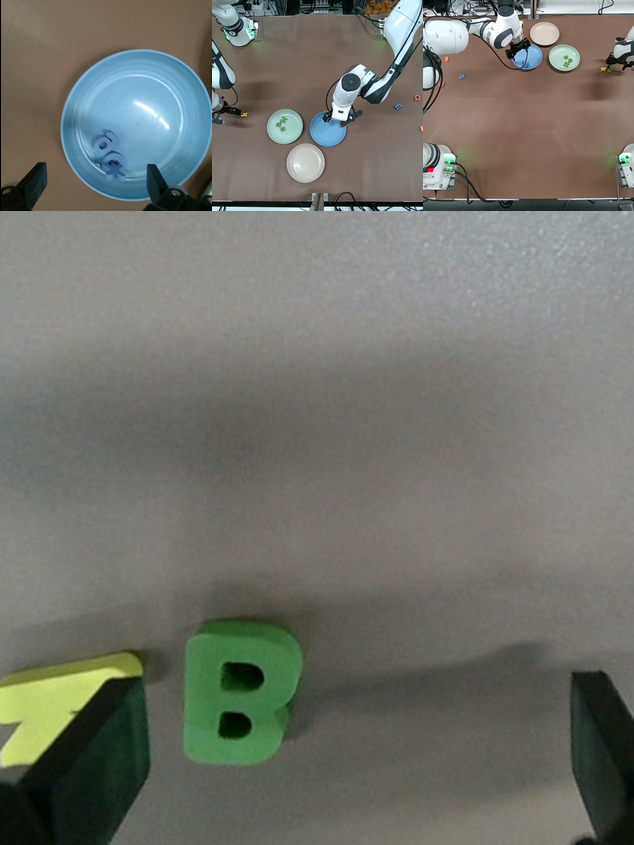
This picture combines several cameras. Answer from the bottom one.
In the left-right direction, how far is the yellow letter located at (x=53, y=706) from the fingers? left 6.9 cm
